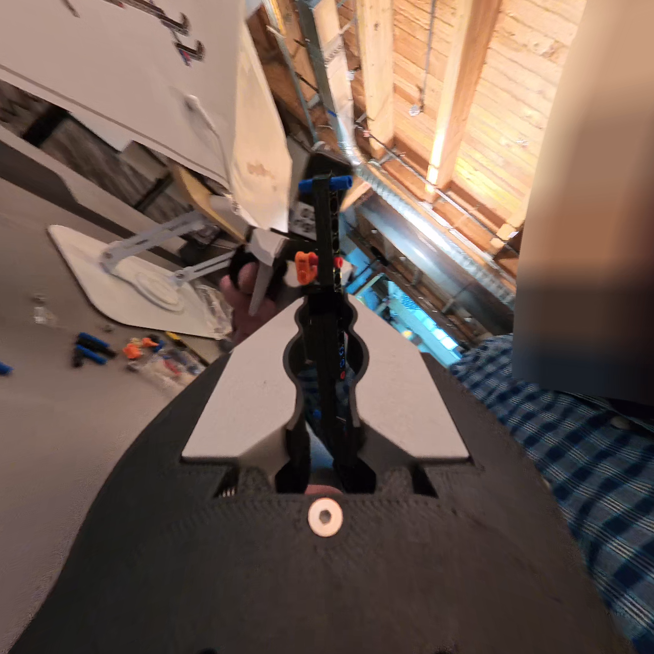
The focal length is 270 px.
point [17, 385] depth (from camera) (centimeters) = 17.9
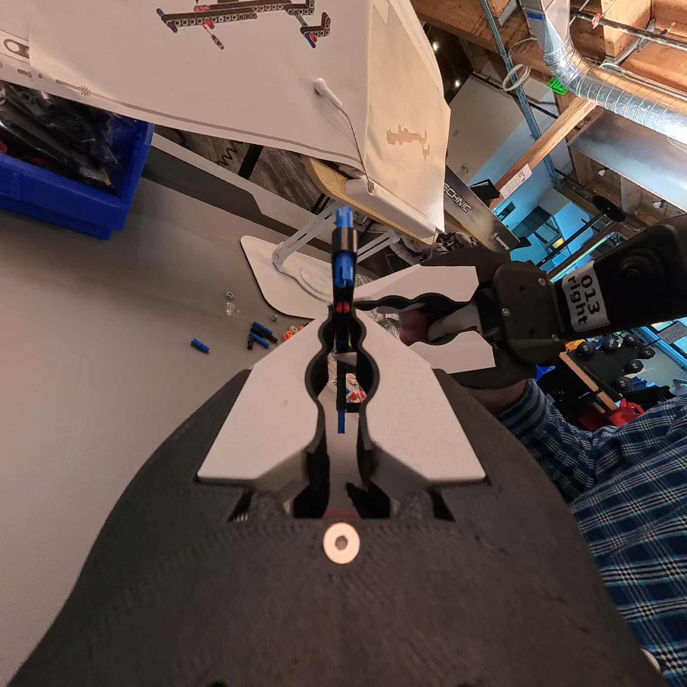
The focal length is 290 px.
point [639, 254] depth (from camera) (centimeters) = 14.3
